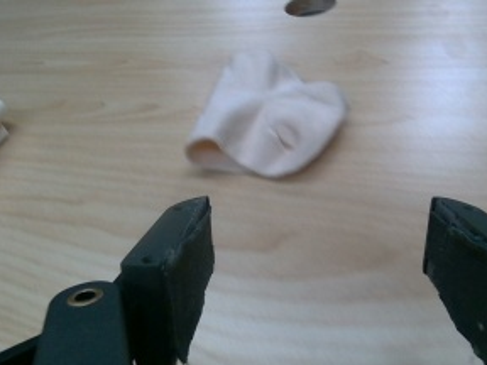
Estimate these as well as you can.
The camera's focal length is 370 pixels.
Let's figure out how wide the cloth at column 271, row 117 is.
Around 3.0 in, I'd say.
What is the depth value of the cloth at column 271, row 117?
It's about 8.6 in away.
